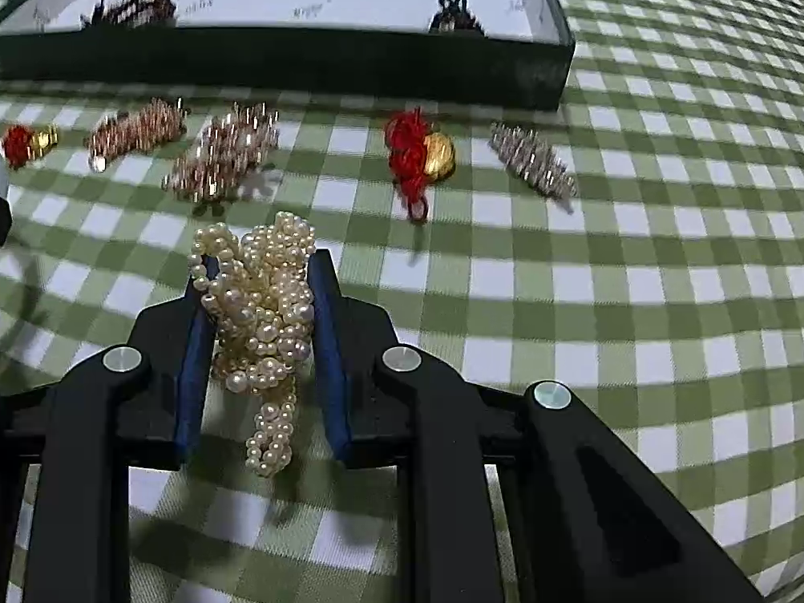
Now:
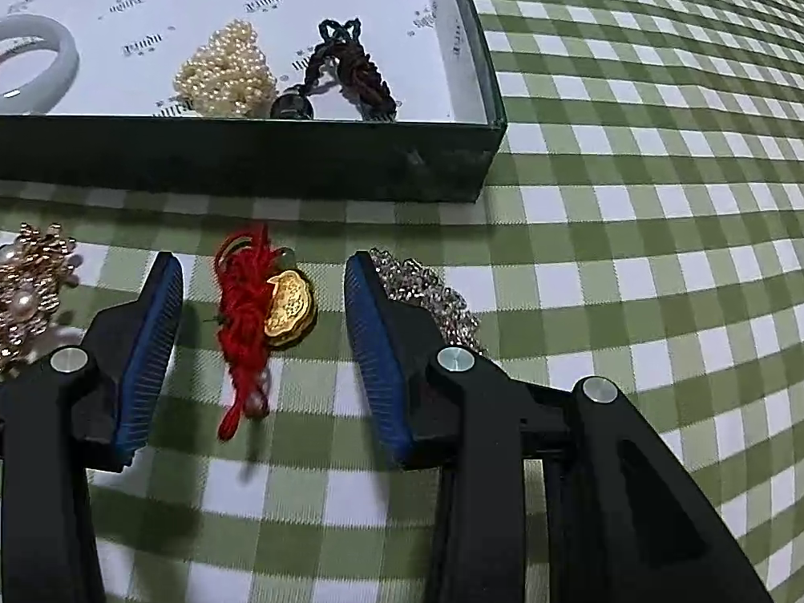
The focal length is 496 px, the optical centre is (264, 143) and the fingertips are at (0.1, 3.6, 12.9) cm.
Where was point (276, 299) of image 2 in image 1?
[430, 149]
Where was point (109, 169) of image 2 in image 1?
[301, 73]
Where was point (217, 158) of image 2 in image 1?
[375, 61]
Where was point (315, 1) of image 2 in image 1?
out of view
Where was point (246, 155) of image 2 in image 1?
[395, 64]
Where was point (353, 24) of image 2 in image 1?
out of view
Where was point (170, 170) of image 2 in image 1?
[342, 76]
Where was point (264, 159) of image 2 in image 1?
[408, 69]
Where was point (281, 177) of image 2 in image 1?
[425, 81]
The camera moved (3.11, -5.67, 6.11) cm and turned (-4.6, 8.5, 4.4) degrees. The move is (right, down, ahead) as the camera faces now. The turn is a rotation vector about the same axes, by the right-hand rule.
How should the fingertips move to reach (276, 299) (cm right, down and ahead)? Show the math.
In image 1: (430, 149)
Lens distortion: small
Corrected for the turn = (430, 149) rotated by (4.6, -8.5, -4.4) degrees = (350, 100)
Shift in y = 100 - 299 = -199 px
Pixels from centre = 100 - 143 = -43 px
Depth = (focal length * move down - pixels from centre * move ahead) / shift = (496 * (-5.67) - (-43) * 6.11) / (-199) = (-2812.32 - (-262.73)) / (-199) = -2549.59 / (-199) = 12.8 cm
Right of the camera ≈ 0.3 cm
Down from the camera ≈ 4.2 cm
From the fingertips = (right, down, depth) - fingertips = (0.3, 4.2, 12.8) - (0.1, 3.6, 12.9) = (0.2, 0.6, -0.1) cm
Is that point where the fingertips would close? yes
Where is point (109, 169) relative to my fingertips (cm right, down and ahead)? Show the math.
In image 1: (301, 73)
Lens distortion: small
Corrected for the turn = (301, 73) rotated by (4.6, -8.5, -4.4) degrees = (220, 32)
Shift in y = 32 - 169 = -137 px
Pixels from centre = 32 - 143 = -111 px
Depth = (focal length * move down - pixels from centre * move ahead) / shift = (496 * (-5.67) - (-111) * 6.11) / (-137) = (-2812.32 - (-678.21)) / (-137) = -2134.11 / (-137) = 15.6 cm
Right of the camera ≈ -5.0 cm
Down from the camera ≈ 0.8 cm
From the fingertips = (right, down, depth) - fingertips = (-5.0, 0.8, 15.6) - (0.1, 3.6, 12.9) = (-5.1, -2.8, 2.7) cm
Is that point where the fingertips would close? no
